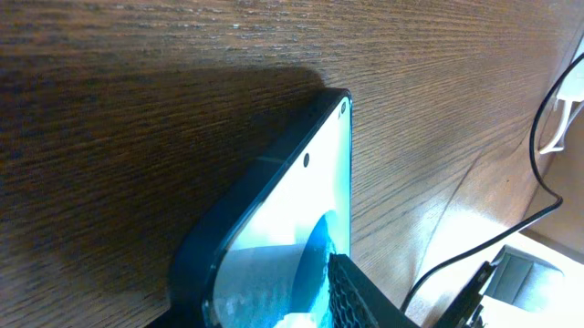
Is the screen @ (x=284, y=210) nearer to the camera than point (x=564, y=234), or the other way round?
screen @ (x=284, y=210)
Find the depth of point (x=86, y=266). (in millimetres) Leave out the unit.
67
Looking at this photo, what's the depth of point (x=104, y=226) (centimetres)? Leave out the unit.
6.7
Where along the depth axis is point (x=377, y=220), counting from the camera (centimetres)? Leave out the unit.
16.1
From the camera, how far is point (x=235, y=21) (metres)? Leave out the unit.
0.070
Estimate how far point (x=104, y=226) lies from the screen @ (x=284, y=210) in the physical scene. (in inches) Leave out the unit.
1.7
